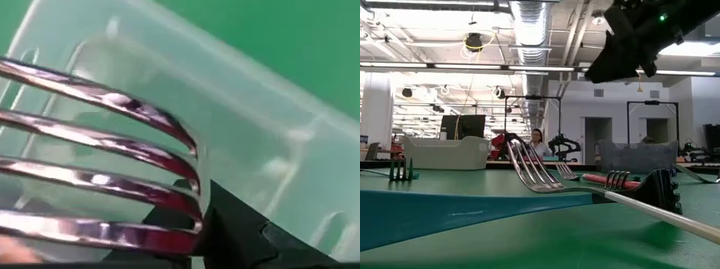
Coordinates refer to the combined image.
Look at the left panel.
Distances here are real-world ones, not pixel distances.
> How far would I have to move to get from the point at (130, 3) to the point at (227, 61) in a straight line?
roughly 76 mm
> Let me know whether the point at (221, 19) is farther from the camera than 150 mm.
yes
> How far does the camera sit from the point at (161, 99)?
roughly 235 mm
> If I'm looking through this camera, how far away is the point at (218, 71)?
roughly 240 mm
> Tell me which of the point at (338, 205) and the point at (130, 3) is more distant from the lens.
the point at (338, 205)
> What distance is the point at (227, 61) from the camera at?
roughly 240 mm
